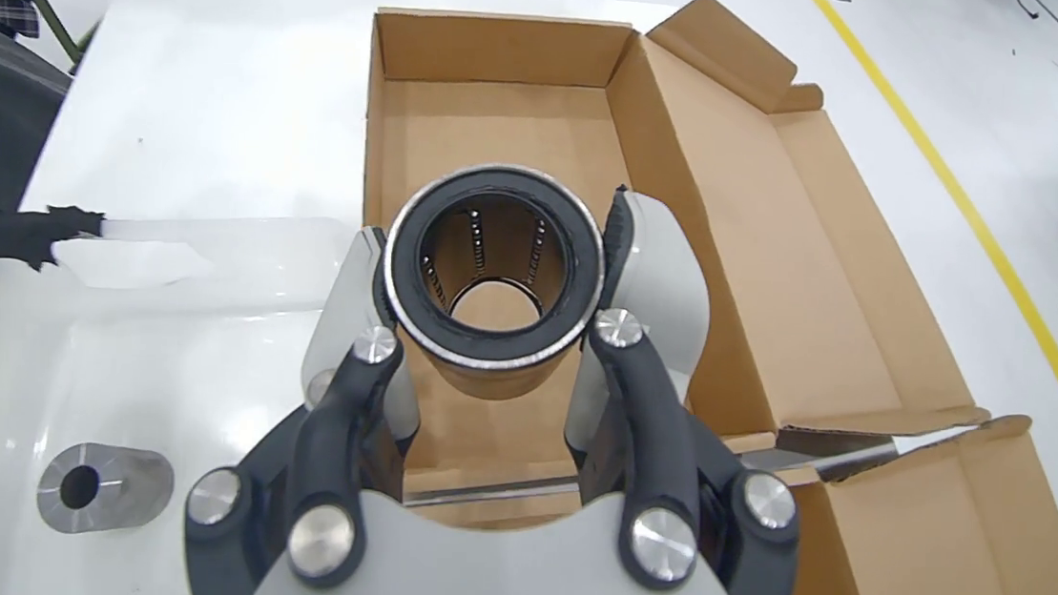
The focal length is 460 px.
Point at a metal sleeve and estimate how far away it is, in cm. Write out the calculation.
Pixel: (490, 345)
Edge pixels: (416, 343), (579, 199)
Apparent size = sqrt((579 - 416)^2 + (343 - 199)^2) = 217 px
Physical size ≈ 5.1 cm
Distance = focal length * physical size / apparent size = 460 * 5.1 / 217 = 10.8 cm
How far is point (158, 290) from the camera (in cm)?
25.2
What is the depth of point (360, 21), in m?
0.429
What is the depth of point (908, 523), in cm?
24.6
